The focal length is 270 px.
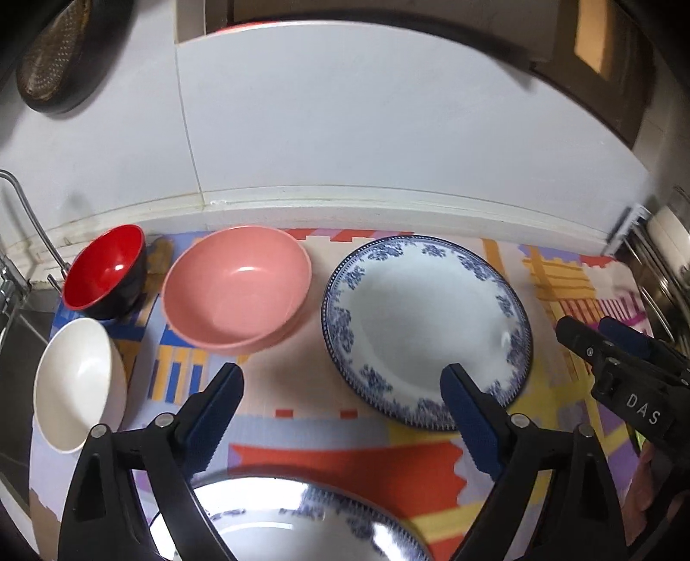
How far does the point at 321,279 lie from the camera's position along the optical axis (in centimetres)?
26.0

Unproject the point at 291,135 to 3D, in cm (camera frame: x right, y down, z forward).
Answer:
(-5.0, -15.5, 22.4)

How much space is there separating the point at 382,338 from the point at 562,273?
1.045 feet

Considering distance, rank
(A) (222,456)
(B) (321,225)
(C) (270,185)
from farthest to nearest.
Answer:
(B) (321,225)
(C) (270,185)
(A) (222,456)

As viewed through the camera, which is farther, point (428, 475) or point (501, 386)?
point (501, 386)

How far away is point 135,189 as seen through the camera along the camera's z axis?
238mm

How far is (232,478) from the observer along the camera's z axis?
13.6 centimetres

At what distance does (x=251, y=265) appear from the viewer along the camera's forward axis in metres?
0.242

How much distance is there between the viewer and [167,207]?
0.874 ft

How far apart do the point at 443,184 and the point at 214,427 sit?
0.310m

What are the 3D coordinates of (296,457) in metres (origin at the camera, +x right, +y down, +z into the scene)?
(-0.033, 0.119, 0.163)

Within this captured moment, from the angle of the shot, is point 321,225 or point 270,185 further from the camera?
point 321,225

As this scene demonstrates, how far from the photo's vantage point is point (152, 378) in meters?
0.185

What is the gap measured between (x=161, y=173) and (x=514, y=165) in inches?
16.59

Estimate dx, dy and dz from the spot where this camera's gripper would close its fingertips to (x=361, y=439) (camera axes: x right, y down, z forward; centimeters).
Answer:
(1.5, 7.4, 4.4)

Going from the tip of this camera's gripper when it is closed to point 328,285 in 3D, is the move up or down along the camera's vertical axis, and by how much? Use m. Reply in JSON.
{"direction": "up", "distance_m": 0.041}

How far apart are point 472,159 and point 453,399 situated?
26.9 cm

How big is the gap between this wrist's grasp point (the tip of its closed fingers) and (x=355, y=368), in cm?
7.5

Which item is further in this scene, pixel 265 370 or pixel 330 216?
pixel 330 216

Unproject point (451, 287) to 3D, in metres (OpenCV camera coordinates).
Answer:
(0.117, -0.006, 0.265)

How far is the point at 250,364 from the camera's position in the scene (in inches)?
8.07

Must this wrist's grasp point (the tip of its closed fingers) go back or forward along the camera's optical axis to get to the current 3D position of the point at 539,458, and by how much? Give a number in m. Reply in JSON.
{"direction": "back", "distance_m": 0.083}

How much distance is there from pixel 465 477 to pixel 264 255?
0.259m

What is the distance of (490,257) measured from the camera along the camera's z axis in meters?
0.294

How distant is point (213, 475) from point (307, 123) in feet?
1.024

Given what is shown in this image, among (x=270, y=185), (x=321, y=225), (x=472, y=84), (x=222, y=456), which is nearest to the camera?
(x=222, y=456)

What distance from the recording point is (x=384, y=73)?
6.93 inches
